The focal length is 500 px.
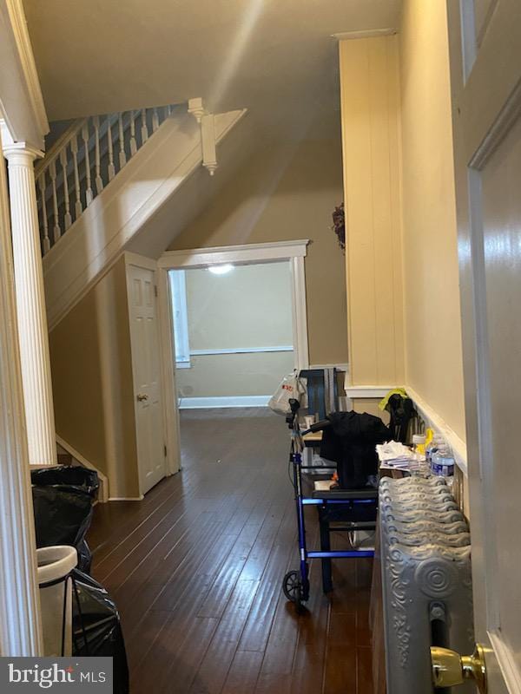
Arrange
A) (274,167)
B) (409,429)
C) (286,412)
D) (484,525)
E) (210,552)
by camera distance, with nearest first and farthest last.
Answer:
1. (484,525)
2. (409,429)
3. (210,552)
4. (286,412)
5. (274,167)

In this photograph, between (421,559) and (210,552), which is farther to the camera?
(210,552)

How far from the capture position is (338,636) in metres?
2.33

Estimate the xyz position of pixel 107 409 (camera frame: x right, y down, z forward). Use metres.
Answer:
(-1.35, 0.55, 4.39)

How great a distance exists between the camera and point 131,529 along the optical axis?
3.73 m

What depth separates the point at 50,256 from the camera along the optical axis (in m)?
4.22

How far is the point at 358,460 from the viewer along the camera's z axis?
251cm

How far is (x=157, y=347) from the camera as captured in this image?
5000mm

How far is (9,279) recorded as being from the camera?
4.53 ft

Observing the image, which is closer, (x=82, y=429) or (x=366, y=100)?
(x=366, y=100)

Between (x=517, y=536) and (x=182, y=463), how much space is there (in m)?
5.25

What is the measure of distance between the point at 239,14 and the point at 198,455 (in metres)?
4.55

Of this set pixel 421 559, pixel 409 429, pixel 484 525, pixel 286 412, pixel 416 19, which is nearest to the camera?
pixel 484 525

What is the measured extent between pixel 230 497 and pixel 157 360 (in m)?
1.54

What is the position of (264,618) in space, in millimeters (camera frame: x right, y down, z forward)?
(20, 1356, 2502)

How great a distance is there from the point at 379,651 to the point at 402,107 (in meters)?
2.73

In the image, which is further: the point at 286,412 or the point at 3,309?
the point at 286,412

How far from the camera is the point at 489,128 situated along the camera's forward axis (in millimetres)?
638

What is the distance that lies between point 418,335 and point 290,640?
5.16ft

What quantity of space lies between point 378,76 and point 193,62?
116 cm

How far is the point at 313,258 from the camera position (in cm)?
491

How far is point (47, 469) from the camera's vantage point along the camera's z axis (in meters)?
2.29

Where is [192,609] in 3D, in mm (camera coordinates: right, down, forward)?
(-356, 1372, 2615)
